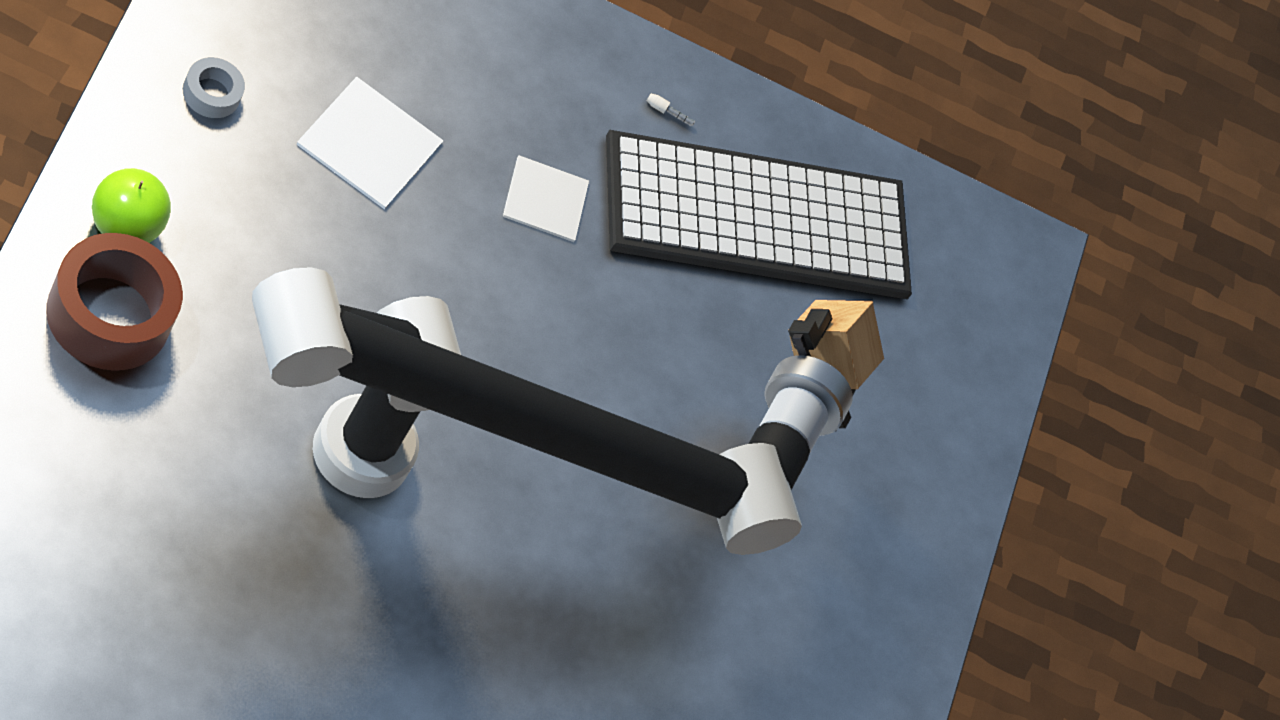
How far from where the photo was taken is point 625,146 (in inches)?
134.65

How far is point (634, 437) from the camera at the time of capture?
119.48 inches

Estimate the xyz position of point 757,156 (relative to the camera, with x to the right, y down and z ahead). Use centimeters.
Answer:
(11.2, -19.5, 347.2)

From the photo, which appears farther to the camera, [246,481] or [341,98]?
[341,98]

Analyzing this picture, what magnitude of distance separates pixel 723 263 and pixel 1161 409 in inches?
51.47

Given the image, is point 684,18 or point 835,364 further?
point 684,18

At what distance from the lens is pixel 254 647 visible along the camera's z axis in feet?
9.983

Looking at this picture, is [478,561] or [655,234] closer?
[478,561]

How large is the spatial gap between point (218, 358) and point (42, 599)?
29.2 centimetres

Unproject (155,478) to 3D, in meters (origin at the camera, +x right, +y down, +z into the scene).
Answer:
(-0.413, 0.101, 3.091)

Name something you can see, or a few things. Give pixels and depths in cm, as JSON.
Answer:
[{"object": "keyboard", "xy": [756, 215], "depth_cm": 343.2}, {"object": "tile", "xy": [546, 198], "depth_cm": 337.5}]

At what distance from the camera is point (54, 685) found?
2963 millimetres

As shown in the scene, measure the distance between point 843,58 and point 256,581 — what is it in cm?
179.6

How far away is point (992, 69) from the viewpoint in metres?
4.750

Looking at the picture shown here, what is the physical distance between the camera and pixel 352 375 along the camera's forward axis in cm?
293.7

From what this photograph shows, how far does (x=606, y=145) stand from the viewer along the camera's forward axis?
11.259 feet

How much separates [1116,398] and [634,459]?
1626 mm

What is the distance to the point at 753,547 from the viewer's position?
3110 mm
